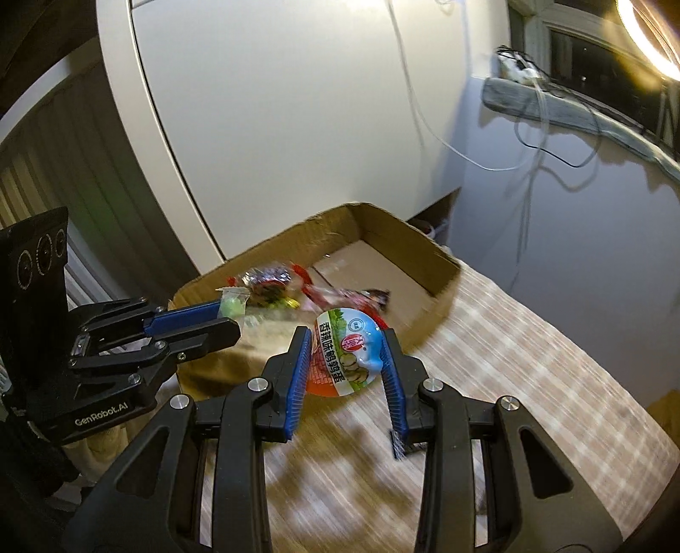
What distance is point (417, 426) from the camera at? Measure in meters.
It's 0.064 meters away.
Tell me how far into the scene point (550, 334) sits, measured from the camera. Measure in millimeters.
Looks like 209 millimeters.
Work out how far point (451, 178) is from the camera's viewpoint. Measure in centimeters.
Approximately 61.3 centimeters.
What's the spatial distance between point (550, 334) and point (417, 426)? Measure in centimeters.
approx 25.1 centimeters
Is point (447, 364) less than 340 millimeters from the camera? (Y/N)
Y.
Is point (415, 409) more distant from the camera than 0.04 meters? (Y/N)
Y.
